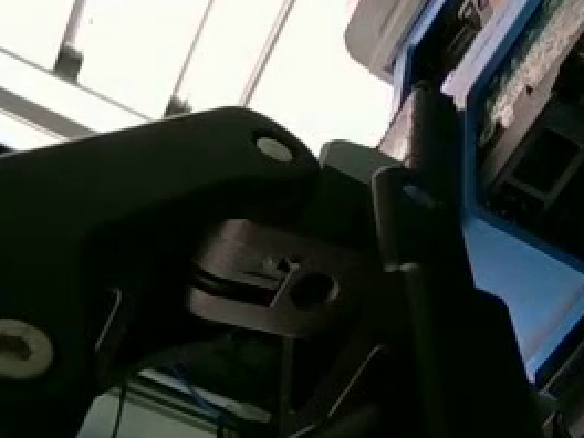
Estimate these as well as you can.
<question>Measure the straight-line distance from the surface at (x=560, y=175) to the surface at (x=202, y=67). Report lengths in inches. Write numbers in words.</question>
<answer>eight inches</answer>
<question>Which is the closer of the two, the surface at (x=565, y=65) or the surface at (x=25, y=182)?</question>
<answer>the surface at (x=25, y=182)</answer>
<question>What's the distance to the surface at (x=202, y=67) from the camera position in inches? Write numbers in words.</question>
<answer>twelve inches</answer>
<question>For this photo, is the surface at (x=58, y=96) or the surface at (x=412, y=286) closer to the camera?</question>
<answer>the surface at (x=412, y=286)</answer>
<question>What's the camera's distance to the surface at (x=293, y=56) in inches? Write numbers in words.</question>
<answer>twelve inches</answer>
<question>How far does the camera sit from the surface at (x=560, y=175) in inches? Write numbers in words.</question>
<answer>five inches</answer>
